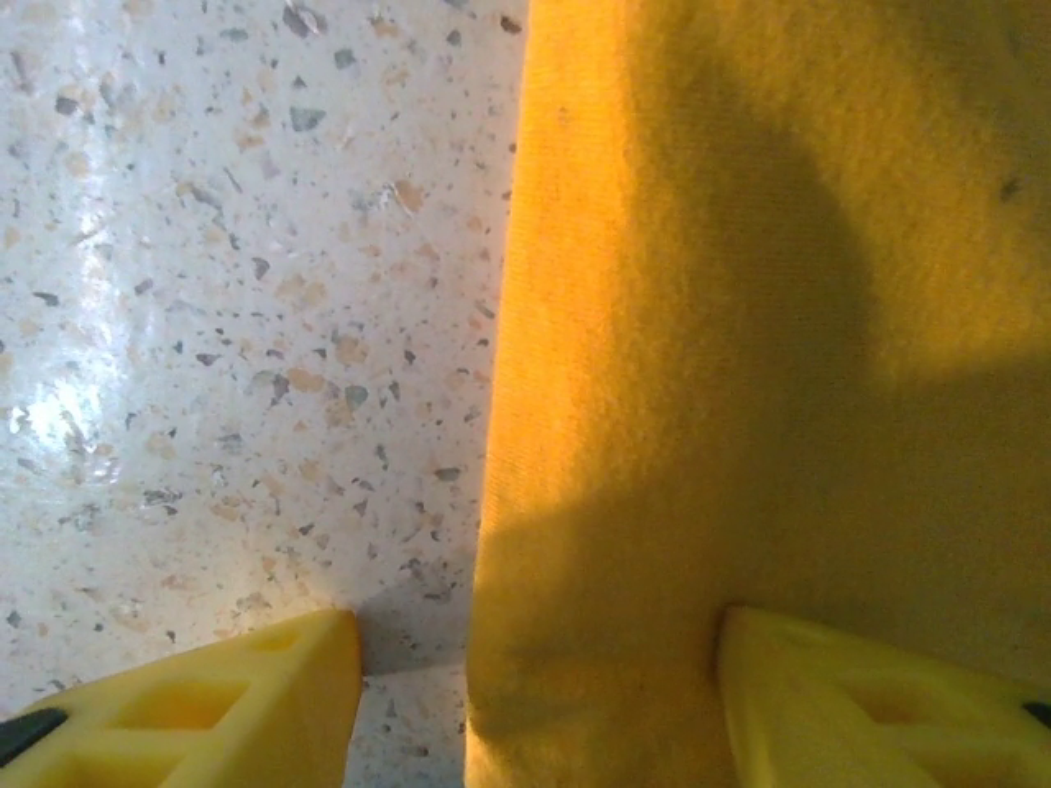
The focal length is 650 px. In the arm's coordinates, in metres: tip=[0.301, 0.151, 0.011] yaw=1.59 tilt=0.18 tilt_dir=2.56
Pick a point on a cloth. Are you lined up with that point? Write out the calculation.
Cloth: at (772, 329)
Where the gripper would land: (537, 639)
Gap right in the picture ≈ 0.029 m
Gap up in the picture ≈ 0.044 m
Picture right, in the arm's axes = (cos(yaw), sin(yaw)) = (cos(1.59), sin(1.59)) = (-0.019, 1.000)
Picture up, in the arm's axes = (-sin(yaw), cos(yaw)) = (-1.000, -0.019)
Move = gap right * picture right + gap up * picture up = 0.029 * (-0.019, 1.000) + 0.044 * (-1.000, -0.019) = (-0.045, 0.028) m
Target = tip + move = (0.301, 0.151) + (-0.045, 0.028) = (0.256, 0.179) m
Length of the move = sqrt((-0.045)^2 + 0.028^2) = 0.053 m
Lined up (within 0.02 m)? 0.053 >= 0.02, so no
